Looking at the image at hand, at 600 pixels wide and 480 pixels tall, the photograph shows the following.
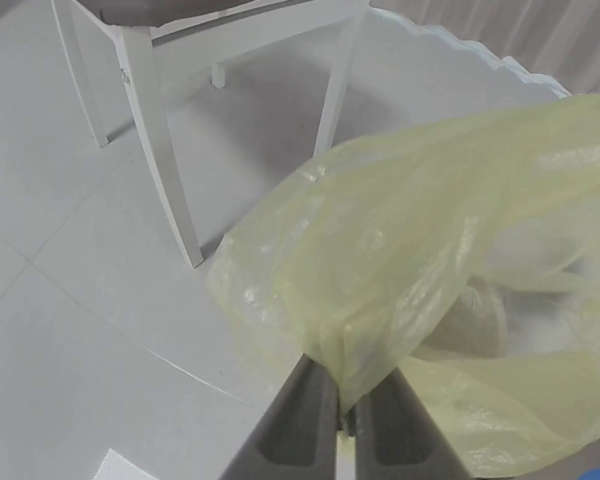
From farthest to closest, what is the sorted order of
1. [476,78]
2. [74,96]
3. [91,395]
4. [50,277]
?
1. [476,78]
2. [74,96]
3. [50,277]
4. [91,395]

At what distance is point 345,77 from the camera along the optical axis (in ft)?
1.652

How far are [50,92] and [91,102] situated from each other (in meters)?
0.326

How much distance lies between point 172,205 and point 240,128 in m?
0.392

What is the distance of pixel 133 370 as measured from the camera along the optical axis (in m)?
0.470

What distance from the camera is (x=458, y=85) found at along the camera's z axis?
38.26 inches

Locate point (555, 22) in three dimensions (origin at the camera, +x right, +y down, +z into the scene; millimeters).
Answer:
(1047, -842, 889)

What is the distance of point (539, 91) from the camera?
1068 millimetres

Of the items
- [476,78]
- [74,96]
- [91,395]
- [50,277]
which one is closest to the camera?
[91,395]

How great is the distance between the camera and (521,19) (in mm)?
928

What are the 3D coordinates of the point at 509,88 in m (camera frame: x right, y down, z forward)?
(0.829, -0.569, 1.031)

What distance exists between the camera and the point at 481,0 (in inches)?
37.79

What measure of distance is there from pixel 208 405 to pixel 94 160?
0.534 meters

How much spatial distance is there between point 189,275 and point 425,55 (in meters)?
1.126

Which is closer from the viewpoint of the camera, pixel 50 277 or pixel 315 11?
pixel 315 11

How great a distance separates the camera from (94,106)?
57.5 centimetres

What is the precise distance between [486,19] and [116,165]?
1.471 meters

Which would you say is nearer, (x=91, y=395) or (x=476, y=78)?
(x=91, y=395)

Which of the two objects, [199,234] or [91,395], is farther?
[199,234]

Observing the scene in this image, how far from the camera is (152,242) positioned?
1.880ft

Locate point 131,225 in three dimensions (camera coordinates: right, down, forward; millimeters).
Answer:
(-313, -18, 583)

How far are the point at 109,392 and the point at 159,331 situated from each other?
0.400ft

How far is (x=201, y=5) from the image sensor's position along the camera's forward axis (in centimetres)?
20.9
